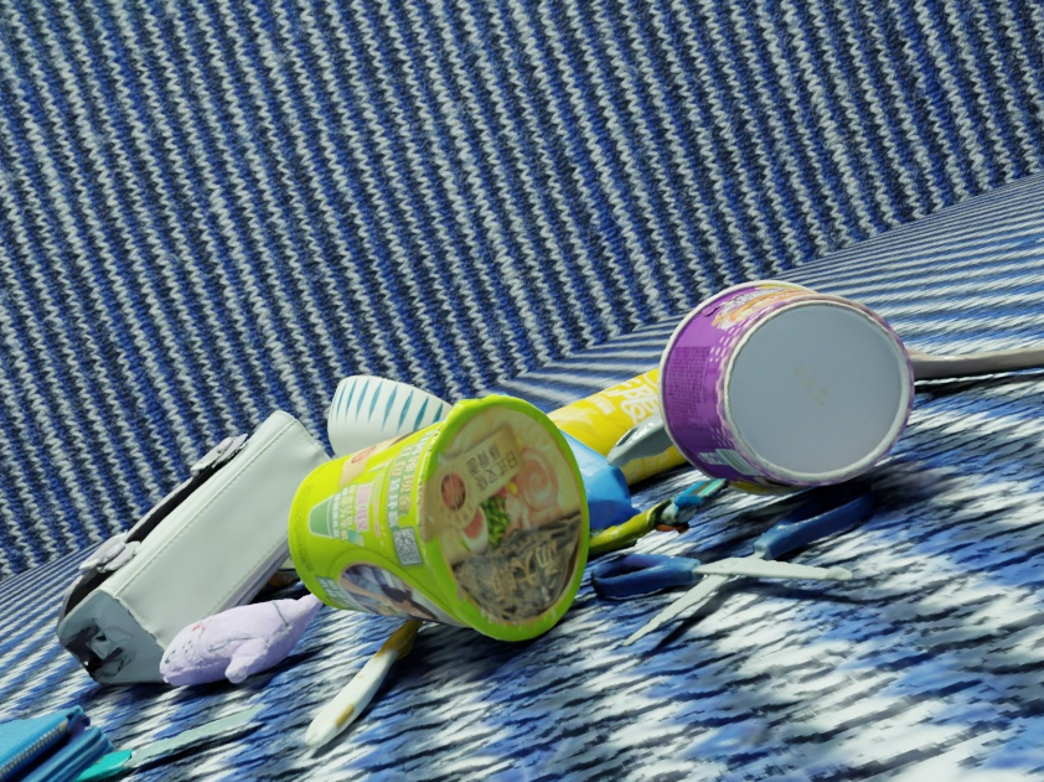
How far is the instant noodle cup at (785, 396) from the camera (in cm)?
54.1
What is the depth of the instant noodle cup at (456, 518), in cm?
55.6
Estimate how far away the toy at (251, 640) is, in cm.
67.4
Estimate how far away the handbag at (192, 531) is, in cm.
81.9
